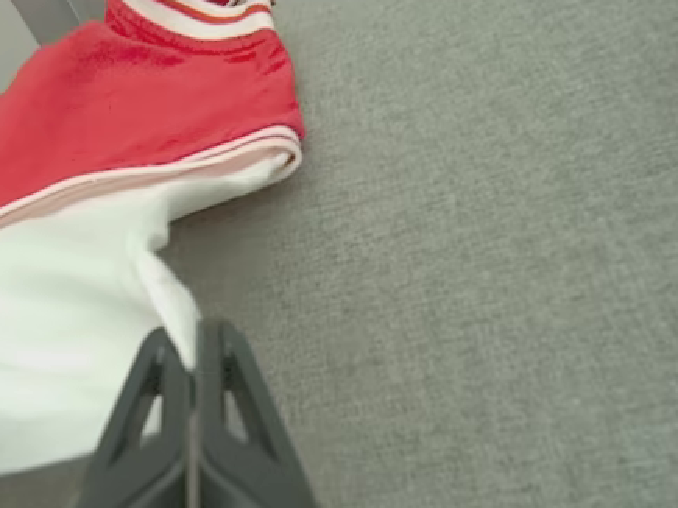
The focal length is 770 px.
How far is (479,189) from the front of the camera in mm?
190

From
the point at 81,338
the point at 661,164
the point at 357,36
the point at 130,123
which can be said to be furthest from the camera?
the point at 357,36

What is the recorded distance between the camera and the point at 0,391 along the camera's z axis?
148 mm

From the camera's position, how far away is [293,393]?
16.0cm

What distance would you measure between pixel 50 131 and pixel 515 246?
5.81 inches

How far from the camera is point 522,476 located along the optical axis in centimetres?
13.8

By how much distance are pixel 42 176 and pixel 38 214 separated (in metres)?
0.04

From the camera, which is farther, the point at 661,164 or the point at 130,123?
the point at 130,123

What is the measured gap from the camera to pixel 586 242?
17.1cm

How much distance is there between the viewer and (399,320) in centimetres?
16.8

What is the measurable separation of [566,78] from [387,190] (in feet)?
0.18

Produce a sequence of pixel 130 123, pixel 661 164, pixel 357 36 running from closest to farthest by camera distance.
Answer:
pixel 661 164 → pixel 130 123 → pixel 357 36

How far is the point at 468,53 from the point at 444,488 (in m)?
0.14

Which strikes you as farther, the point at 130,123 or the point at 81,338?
the point at 130,123

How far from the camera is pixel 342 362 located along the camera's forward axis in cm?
16.3

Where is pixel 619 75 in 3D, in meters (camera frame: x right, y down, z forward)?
(0.067, -0.043, 0.206)

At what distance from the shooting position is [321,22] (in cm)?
28.6

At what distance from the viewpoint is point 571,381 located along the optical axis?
0.15m

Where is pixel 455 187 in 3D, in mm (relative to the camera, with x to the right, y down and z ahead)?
(27, -15, 192)

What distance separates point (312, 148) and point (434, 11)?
75 millimetres

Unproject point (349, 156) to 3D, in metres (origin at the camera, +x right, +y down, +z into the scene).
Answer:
(0.003, -0.026, 0.213)

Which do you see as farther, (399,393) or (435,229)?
(435,229)
